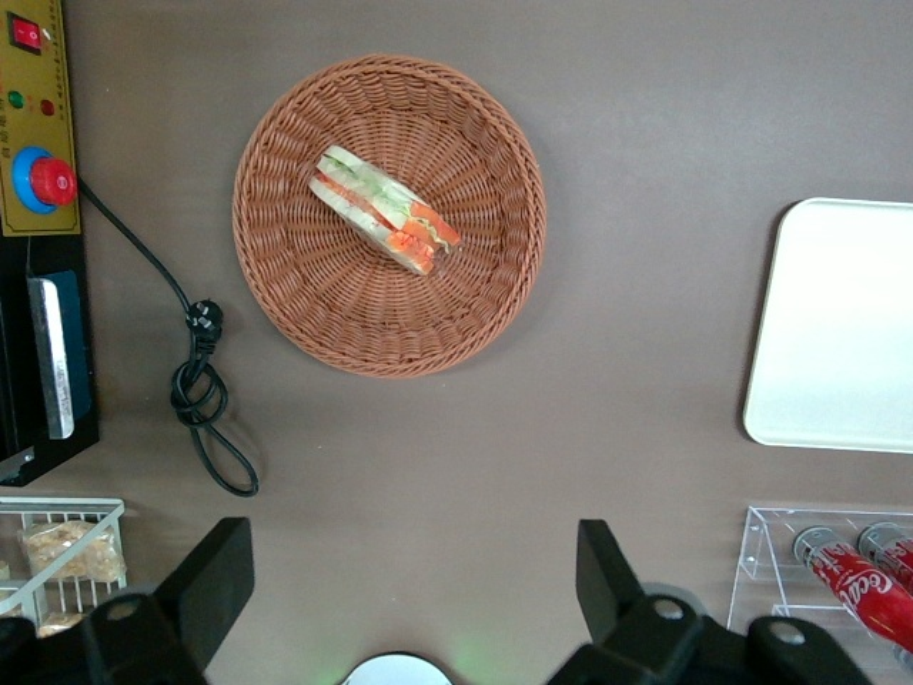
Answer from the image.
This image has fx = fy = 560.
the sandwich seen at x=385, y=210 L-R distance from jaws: 1.8 in to the left
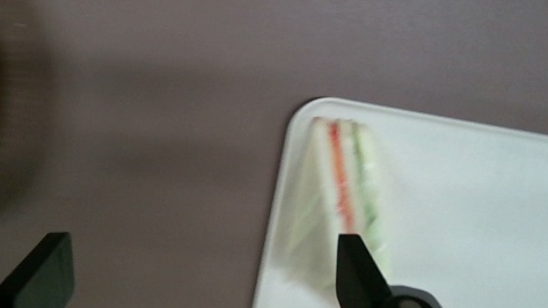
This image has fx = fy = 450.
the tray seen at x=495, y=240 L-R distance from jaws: 9.5 in to the right
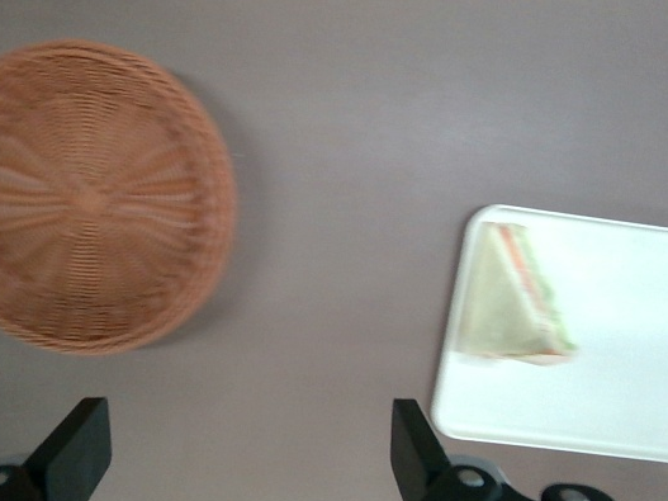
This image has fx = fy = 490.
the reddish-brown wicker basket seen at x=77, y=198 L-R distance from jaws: 8.0 in to the left
